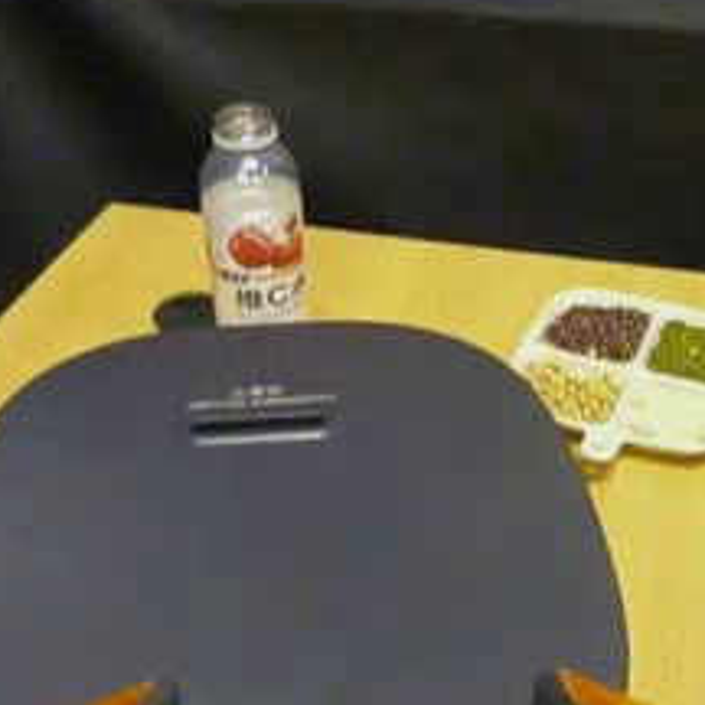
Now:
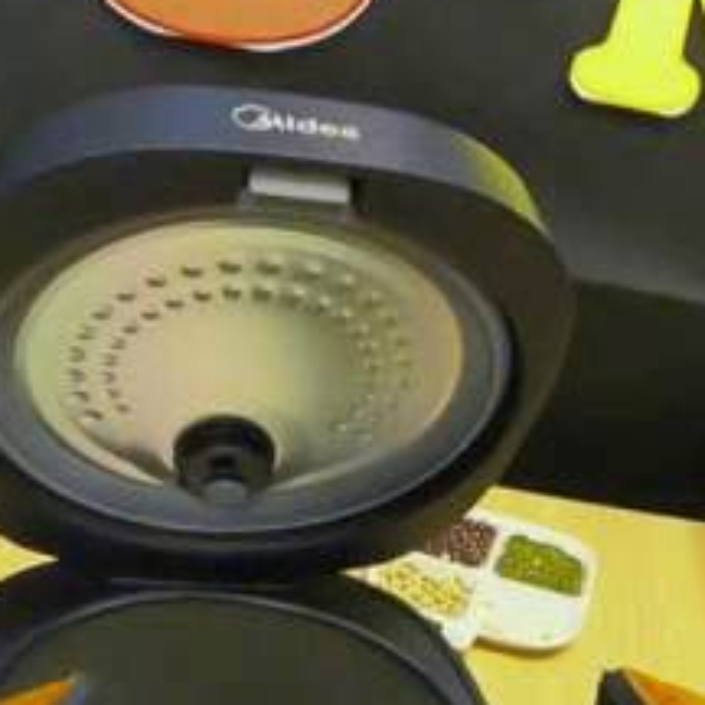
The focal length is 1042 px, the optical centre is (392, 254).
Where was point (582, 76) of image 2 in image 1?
out of view
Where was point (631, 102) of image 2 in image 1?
out of view
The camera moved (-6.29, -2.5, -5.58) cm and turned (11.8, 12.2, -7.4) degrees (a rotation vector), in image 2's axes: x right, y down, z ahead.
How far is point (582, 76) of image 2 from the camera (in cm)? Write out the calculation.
In image 1: out of view, so can't triangulate
Estimated depth: about 84.9 cm
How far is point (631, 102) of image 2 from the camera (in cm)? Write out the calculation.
In image 1: out of view, so can't triangulate
Estimated depth: about 85.3 cm
